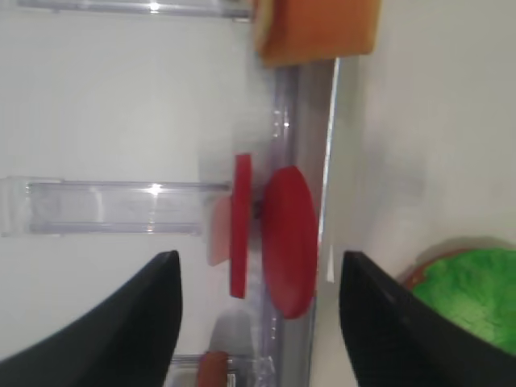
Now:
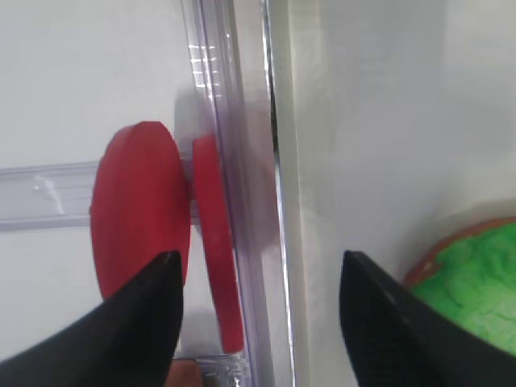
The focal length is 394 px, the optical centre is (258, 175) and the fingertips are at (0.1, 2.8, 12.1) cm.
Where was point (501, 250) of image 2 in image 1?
[466, 268]
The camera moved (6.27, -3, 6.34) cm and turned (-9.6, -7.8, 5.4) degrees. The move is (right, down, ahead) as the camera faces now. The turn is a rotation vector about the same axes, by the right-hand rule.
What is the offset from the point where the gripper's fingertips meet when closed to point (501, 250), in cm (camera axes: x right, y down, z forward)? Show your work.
Same point in image 1: (466, 268)
Lens distortion: small
With the camera's turn undone = (466, 268) rotated by (9.6, 7.8, -5.4) degrees = (540, 182)
Shift in y = 182 - 250 = -68 px
Pixels from centre = 182 - 175 = 7 px
Depth = (focal length * move down - pixels from centre * move ahead) / shift = (394 * (-3) - 7 * 6.34) / (-68) = (-1182 - 44.38) / (-68) = -1226.38 / (-68) = 18.0 cm
Right of the camera = (x - centre x) * depth / focal length = (501 - 258) * 18.0 / 394 = 11.1 cm
Down from the camera = (y - centre y) * depth / focal length = (250 - 175) * 18.0 / 394 = 3.4 cm
From the fingertips = (right, down, depth) - fingertips = (11.1, 3.4, 18.0) - (0.1, 2.8, 12.1) = (11.0, 0.6, 5.9) cm
If I closed now, would that point be between the fingertips? no
